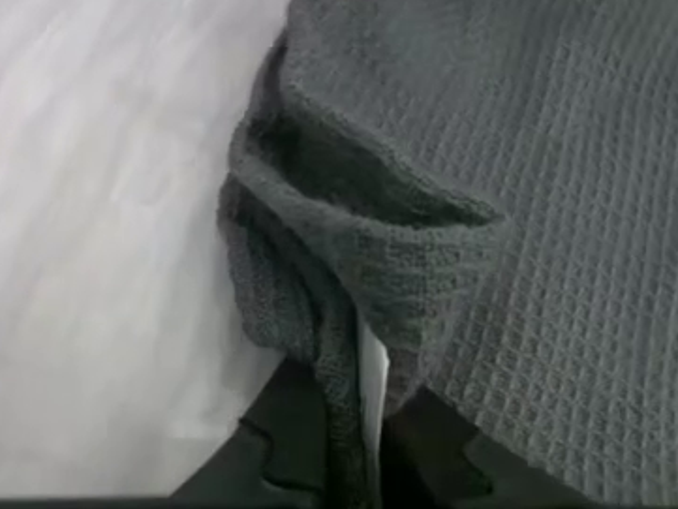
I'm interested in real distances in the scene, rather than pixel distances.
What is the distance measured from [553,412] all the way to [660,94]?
3.43 inches

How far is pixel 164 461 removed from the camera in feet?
0.347

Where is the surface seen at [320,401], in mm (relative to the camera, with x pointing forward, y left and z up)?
(81, 3, -20)

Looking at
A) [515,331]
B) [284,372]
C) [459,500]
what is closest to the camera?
[459,500]

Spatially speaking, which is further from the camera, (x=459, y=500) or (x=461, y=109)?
(x=461, y=109)

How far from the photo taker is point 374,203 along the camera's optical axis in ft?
0.406

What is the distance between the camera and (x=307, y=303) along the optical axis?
0.109 m

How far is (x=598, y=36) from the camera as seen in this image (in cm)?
15.8

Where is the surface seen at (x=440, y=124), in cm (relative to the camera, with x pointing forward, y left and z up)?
(13.8, -2.2, 2.9)

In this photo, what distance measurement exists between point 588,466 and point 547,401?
0.013m

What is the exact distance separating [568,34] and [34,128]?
12.9 cm

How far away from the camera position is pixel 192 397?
11.2 centimetres

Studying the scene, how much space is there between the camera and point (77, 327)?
111 millimetres

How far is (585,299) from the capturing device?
0.130m

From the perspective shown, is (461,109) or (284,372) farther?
(461,109)

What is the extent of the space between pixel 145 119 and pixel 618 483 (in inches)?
4.72

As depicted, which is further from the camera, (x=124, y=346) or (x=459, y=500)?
(x=124, y=346)

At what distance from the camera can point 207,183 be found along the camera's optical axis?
0.424 ft

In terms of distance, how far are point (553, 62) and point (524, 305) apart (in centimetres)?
6.4

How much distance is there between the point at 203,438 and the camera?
10.9 centimetres

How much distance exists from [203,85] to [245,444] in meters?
0.096

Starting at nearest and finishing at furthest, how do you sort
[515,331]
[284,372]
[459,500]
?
[459,500], [284,372], [515,331]

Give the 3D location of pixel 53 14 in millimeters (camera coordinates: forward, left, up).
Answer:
(136, 66, 56)
